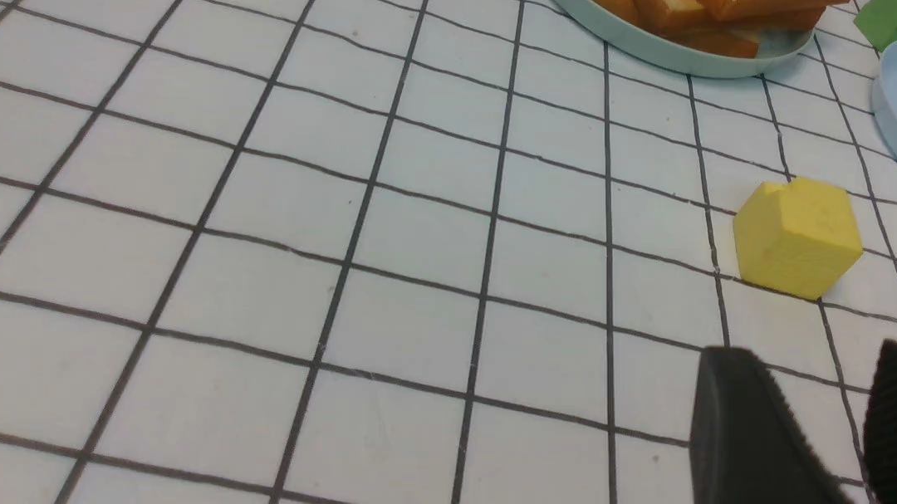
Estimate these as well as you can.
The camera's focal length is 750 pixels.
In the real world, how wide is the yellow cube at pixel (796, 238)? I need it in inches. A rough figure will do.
2

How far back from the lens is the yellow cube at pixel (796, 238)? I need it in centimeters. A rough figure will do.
29

